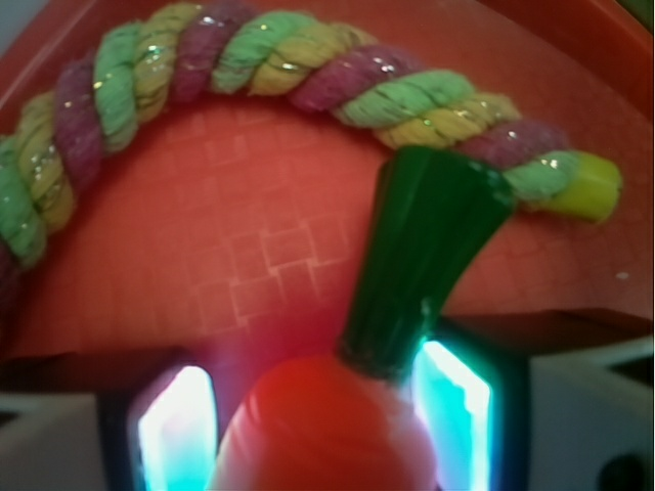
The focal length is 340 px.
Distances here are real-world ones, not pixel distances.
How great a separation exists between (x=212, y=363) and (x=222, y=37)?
0.062 m

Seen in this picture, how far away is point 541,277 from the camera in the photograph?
2.77 inches

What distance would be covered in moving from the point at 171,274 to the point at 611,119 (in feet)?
0.368

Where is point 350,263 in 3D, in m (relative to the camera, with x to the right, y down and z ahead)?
(0.008, 0.003, 0.069)

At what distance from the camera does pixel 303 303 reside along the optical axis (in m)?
0.067

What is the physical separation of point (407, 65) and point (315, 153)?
2.4cm

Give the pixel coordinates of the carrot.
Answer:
(338, 430)

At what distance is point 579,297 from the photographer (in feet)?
0.231

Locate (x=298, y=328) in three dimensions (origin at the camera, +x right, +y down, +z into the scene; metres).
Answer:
(-0.003, 0.016, 0.067)

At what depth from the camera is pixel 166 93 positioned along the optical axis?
66mm

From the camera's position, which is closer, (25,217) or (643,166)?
(25,217)

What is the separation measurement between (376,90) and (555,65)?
5.6cm

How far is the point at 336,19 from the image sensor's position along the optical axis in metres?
0.077

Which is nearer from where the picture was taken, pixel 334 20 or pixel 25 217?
pixel 25 217

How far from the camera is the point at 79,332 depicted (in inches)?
2.53

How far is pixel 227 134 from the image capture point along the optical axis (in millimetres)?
71

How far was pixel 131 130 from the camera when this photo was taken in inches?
2.55
